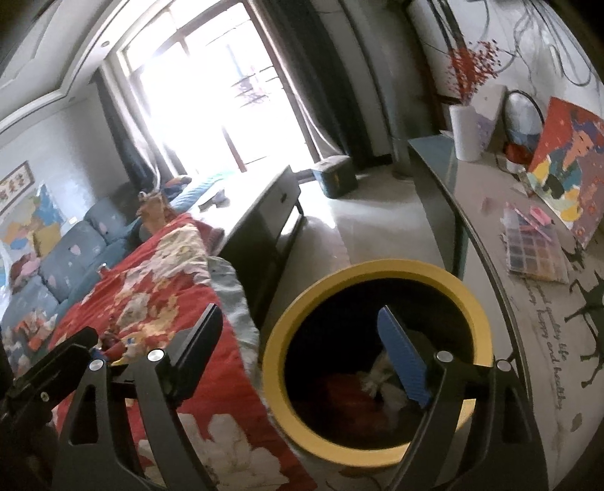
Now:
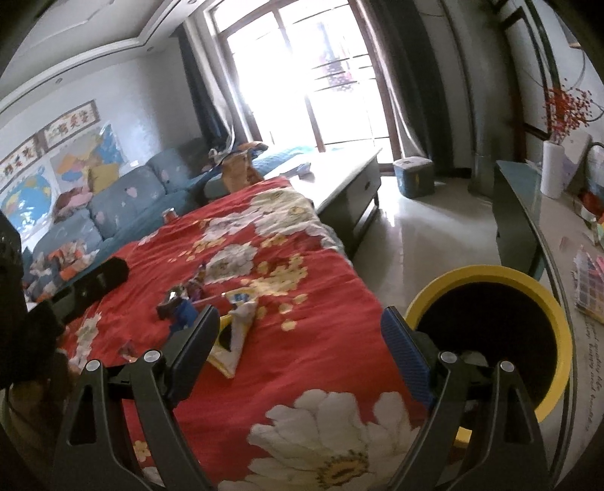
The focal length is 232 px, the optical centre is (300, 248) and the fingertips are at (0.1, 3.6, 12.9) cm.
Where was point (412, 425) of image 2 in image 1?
[252, 445]
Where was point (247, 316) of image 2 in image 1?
[135, 356]
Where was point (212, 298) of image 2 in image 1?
[116, 345]
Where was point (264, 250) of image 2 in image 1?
[154, 295]
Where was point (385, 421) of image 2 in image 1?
[220, 439]
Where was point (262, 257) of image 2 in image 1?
[152, 302]
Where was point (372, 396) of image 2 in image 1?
[206, 417]
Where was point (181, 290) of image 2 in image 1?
[97, 342]
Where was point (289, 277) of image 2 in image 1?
[168, 317]
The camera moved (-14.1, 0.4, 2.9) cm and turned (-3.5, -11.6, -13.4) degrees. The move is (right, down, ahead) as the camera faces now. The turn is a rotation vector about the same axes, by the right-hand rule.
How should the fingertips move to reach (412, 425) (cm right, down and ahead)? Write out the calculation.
In image 1: (252, 445)
Lens distortion: too large to triangulate
Estimated depth ~ 13.3 cm
Right of the camera ~ 9.3 cm
Down from the camera ~ 14.7 cm
From the fingertips = (right, down, depth) - fingertips = (9.3, 14.7, 13.3) - (0.1, 3.6, 12.9) = (9.2, 11.1, 0.4) cm
Between the fingers? no
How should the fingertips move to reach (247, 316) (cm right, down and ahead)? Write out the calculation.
In image 1: (135, 356)
Lens distortion: too large to triangulate
Estimated depth ~ 25.9 cm
Right of the camera ~ -6.2 cm
Down from the camera ~ 8.0 cm
From the fingertips = (right, down, depth) - fingertips = (-6.2, 8.0, 25.9) - (0.1, 3.6, 12.9) = (-6.3, 4.4, 13.0) cm
Between the fingers? no
